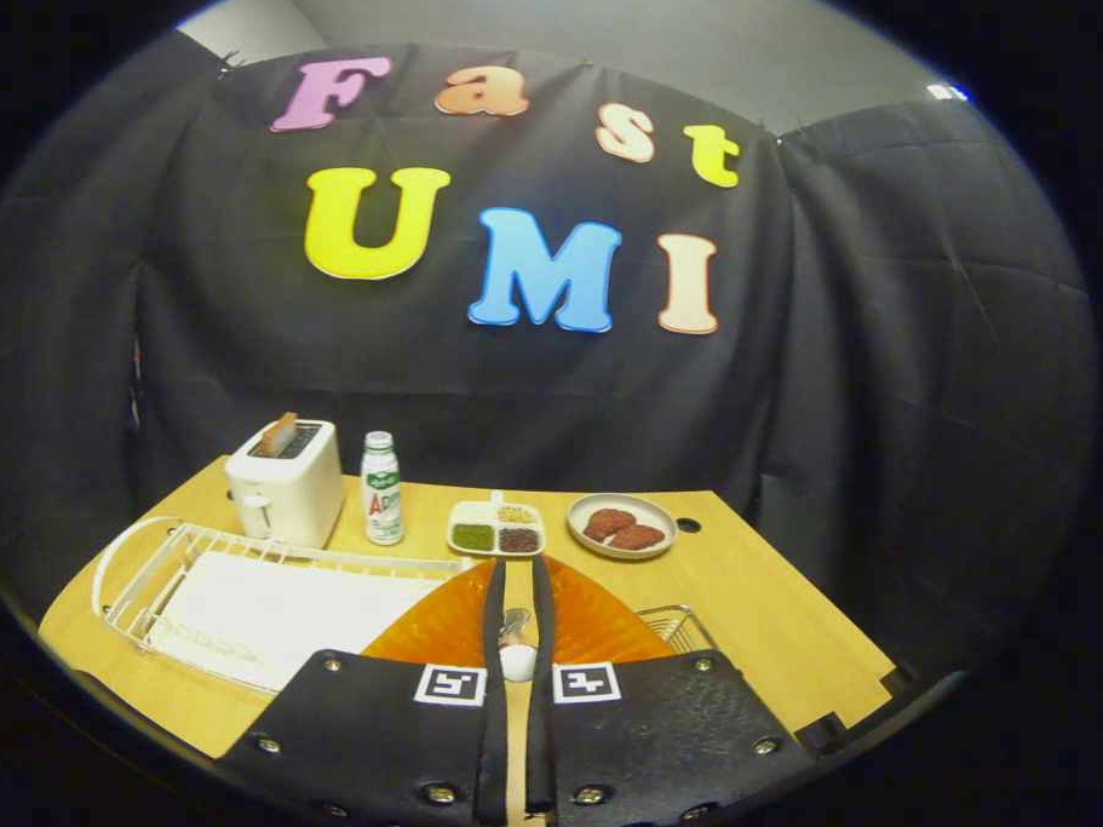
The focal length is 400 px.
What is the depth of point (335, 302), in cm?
74.4
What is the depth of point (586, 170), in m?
0.810
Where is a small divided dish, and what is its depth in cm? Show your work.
Position in the image: (492, 520)
Endpoints: (448, 523), (541, 523)
Apparent span = 541 - 448 = 93 px
Real span ≈ 15.1 cm
Depth = focal length * real span / apparent span = 400 * 15.1 / 93 = 64.9 cm
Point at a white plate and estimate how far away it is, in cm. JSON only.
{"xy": [653, 516], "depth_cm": 65.7}
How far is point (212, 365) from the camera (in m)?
0.687
